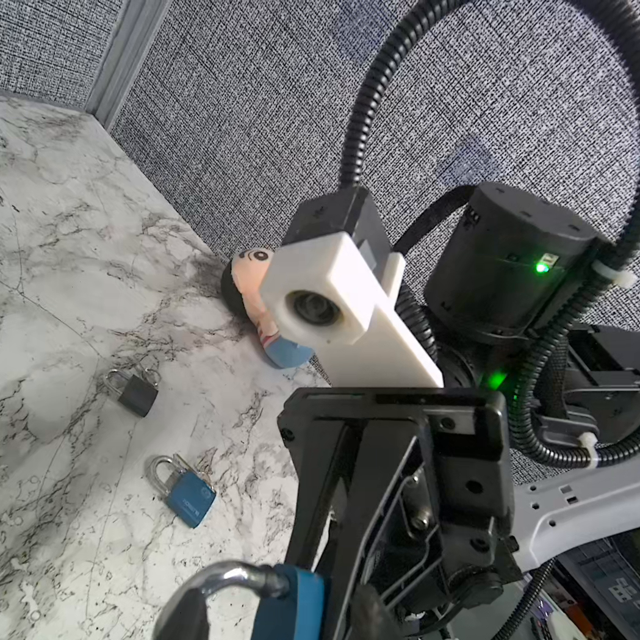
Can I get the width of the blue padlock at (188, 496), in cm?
3.7 cm wide.

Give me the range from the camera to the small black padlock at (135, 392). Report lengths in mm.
It's 380 mm away.

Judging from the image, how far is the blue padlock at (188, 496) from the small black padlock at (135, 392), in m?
roughly 0.104 m

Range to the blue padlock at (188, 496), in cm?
34.9 cm from the camera.

